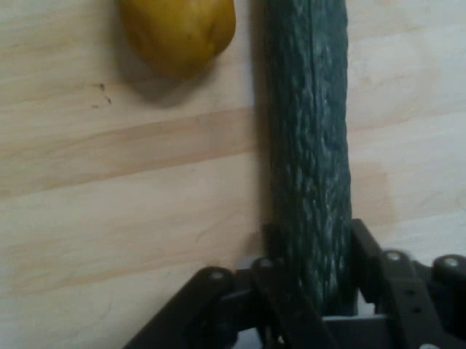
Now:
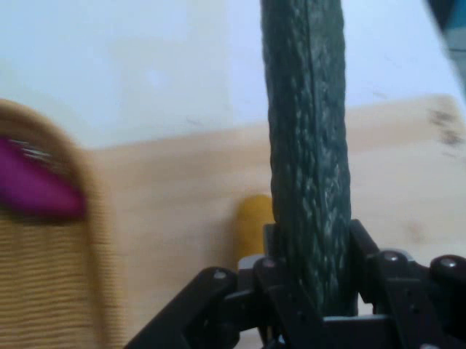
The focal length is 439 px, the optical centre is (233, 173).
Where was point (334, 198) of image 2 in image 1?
moved
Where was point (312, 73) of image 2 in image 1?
moved
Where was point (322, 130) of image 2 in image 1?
moved
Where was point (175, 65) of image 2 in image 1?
out of view
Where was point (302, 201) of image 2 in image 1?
moved
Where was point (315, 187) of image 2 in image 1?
moved
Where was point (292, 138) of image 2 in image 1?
moved
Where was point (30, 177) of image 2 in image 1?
out of view
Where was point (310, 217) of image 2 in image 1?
moved
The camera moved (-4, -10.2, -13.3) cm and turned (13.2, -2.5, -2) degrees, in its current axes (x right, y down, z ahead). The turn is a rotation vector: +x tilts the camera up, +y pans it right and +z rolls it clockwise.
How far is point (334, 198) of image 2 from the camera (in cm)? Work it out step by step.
In image 1: it moved, so can't triangulate
Depth ≈ 15.5 cm
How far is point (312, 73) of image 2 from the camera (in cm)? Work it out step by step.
In image 1: it moved, so can't triangulate
Depth ≈ 15.5 cm
